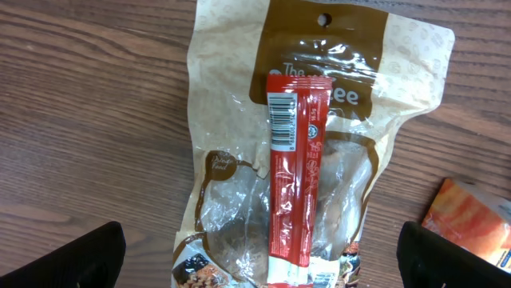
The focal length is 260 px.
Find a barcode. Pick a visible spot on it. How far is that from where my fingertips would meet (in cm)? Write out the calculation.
Where the fingertips would meet: at (254, 236), depth: about 9.5 cm
Barcode: at (281, 100), depth: about 13.8 cm
Ahead = object depth - fingertip depth = 13.8 - 9.5 = 4.3 cm
Right of the fingertips: about 1.4 cm
Down from the fingertips: about -5.7 cm
Total distance = sqrt(ahead^2 + right^2 + down^2) = sqrt(4.3^2 + 1.4^2 + (-5.7)^2) = 7.3 cm
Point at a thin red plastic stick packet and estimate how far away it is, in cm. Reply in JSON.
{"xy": [299, 94], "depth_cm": 13.6}
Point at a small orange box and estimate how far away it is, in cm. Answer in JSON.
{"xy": [469, 213], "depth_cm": 15.6}
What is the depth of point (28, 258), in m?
0.249
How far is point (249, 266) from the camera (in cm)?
18.7
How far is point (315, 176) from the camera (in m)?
0.151
